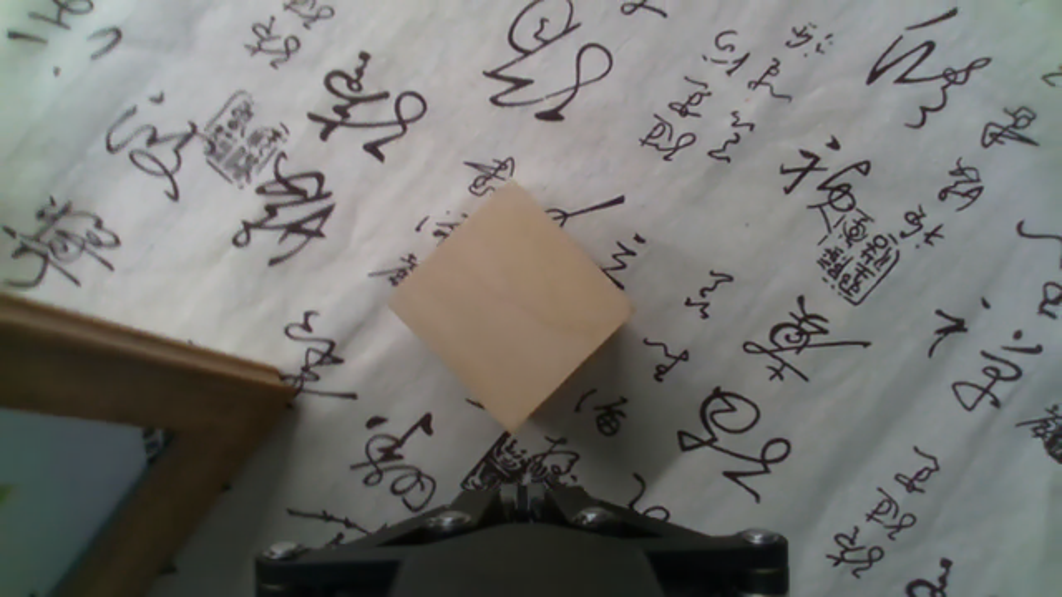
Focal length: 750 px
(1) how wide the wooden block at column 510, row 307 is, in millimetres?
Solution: 59 mm.
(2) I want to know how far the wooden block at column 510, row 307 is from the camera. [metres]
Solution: 0.246 m.
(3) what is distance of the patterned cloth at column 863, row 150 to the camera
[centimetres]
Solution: 30.9 cm.
